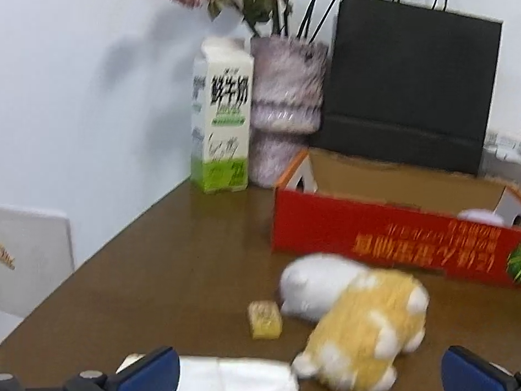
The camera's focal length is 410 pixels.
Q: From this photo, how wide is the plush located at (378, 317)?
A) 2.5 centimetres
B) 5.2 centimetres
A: B
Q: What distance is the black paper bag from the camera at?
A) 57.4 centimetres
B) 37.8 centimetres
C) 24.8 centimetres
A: A
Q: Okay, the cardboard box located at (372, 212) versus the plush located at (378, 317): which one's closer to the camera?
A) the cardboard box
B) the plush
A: B
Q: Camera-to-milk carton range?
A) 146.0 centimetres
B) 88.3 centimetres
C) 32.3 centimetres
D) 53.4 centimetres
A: D
